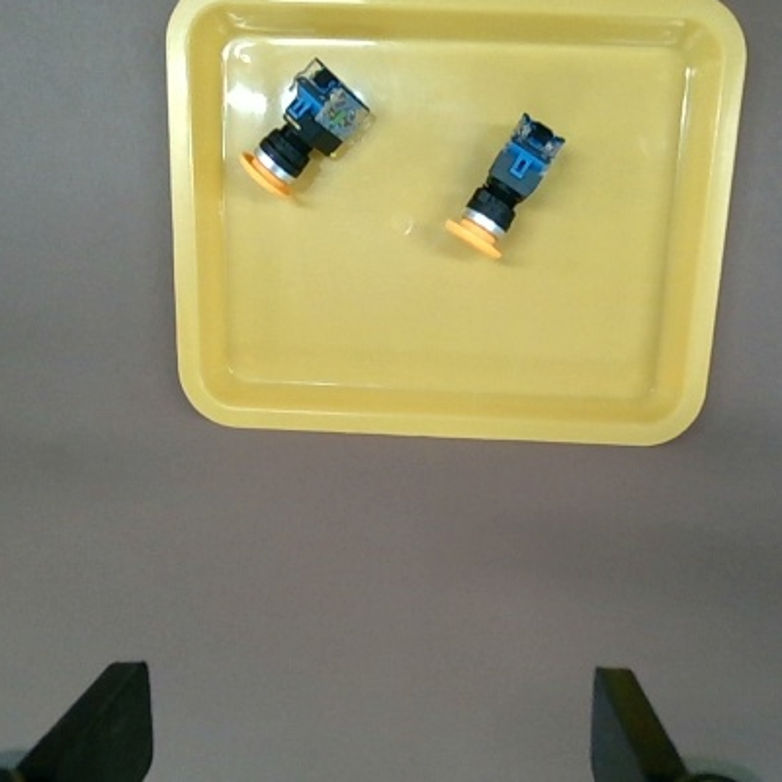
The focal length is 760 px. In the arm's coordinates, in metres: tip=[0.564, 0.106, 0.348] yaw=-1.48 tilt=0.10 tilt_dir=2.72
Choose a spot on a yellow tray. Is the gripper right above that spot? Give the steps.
Yellow tray: at (335, 309)
Where the gripper would land: (434, 391)
Error right in the picture ≈ -0.065 m
Error up in the picture ≈ 0.055 m
Picture right, in the arm's axes = (cos(yaw), sin(yaw)) = (cos(-1.48), sin(-1.48)) = (0.091, -0.996)
Picture up, in the arm's axes = (-sin(yaw), cos(yaw)) = (0.996, 0.091)
Move = error right × picture right + error up × picture up = -0.065 × (0.091, -0.996) + 0.055 × (0.996, 0.091) = (0.049, 0.070) m
Goal = tip + move = (0.564, 0.106) + (0.049, 0.070) = (0.613, 0.176) m
Distance to move = √(0.049² + 0.070²) = 0.085 m
Lined up (within 0.02 m)? 0.085 ≥ 0.02, so no
